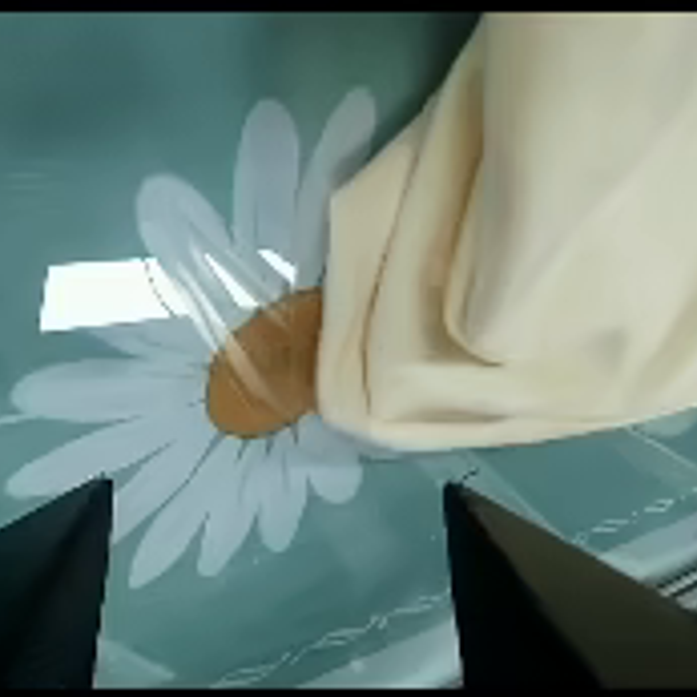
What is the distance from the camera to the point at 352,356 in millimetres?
212

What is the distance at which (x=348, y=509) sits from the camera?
0.257 meters

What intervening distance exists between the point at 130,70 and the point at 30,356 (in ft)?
0.169

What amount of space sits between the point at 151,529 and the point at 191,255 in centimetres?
6.9

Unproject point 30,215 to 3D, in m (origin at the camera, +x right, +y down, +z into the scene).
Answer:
(-0.049, -0.021, 0.148)

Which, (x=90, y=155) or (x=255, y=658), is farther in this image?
(x=255, y=658)

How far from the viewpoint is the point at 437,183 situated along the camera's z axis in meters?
0.195

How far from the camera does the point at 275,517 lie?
238 millimetres

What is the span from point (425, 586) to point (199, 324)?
0.163 metres

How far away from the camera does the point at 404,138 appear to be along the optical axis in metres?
0.190

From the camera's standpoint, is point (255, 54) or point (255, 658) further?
point (255, 658)

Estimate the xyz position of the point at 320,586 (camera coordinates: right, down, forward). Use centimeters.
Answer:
(-0.8, 6.7, 27.1)

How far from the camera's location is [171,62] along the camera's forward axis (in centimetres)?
14.9

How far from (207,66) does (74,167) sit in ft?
0.087

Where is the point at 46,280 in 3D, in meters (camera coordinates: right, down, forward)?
(-0.050, -0.011, 0.157)

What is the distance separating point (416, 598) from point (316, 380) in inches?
5.12

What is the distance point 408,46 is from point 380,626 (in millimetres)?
198

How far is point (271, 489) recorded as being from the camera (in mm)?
229

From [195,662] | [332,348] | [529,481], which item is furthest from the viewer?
[529,481]

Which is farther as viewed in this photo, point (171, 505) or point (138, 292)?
point (171, 505)

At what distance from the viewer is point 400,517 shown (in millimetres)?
277

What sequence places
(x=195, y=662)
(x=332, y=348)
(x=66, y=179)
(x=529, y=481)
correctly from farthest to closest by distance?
(x=529, y=481)
(x=195, y=662)
(x=332, y=348)
(x=66, y=179)

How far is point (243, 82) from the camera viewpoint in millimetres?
159
